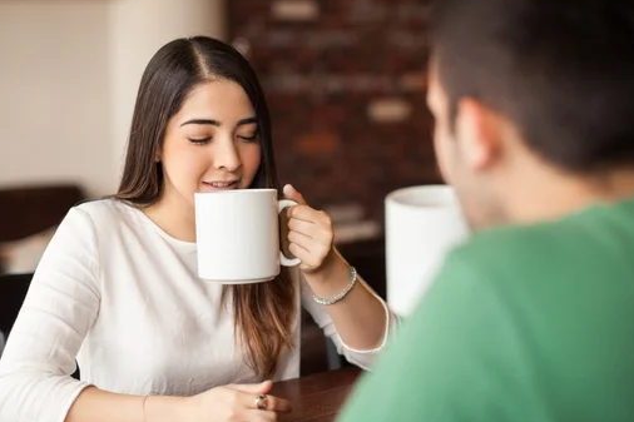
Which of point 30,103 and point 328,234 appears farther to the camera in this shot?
point 30,103

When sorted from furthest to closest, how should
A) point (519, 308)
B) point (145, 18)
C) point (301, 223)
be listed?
point (145, 18) > point (301, 223) > point (519, 308)

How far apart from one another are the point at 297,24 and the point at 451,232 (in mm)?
3311

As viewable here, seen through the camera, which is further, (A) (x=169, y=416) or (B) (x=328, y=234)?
(B) (x=328, y=234)

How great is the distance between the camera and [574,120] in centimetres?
73

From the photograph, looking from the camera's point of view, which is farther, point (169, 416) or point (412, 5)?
point (412, 5)

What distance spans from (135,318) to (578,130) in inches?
35.9

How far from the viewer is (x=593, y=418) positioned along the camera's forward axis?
2.16 feet

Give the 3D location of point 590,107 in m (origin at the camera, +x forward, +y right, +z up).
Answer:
(0.73, 0.21, 0.08)

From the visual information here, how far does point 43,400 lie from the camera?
1246 millimetres

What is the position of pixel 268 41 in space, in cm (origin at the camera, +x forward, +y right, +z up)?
(436, -23, 79)

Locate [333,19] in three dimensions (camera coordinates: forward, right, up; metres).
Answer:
(4.52, 0.08, 0.93)

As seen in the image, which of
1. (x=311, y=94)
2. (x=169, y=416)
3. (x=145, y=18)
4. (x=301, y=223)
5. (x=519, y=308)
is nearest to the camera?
(x=519, y=308)

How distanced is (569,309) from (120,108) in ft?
11.5

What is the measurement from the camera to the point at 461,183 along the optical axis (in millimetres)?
825

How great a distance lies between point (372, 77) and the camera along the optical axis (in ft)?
15.2

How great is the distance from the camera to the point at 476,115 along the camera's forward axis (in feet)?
2.53

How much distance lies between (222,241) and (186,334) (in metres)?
0.27

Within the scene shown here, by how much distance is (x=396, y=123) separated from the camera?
4.73 meters

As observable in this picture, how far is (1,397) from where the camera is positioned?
1281mm

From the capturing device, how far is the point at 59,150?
13.1 feet

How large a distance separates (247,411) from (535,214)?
0.51 metres

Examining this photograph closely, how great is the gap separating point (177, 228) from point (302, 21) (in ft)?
9.92
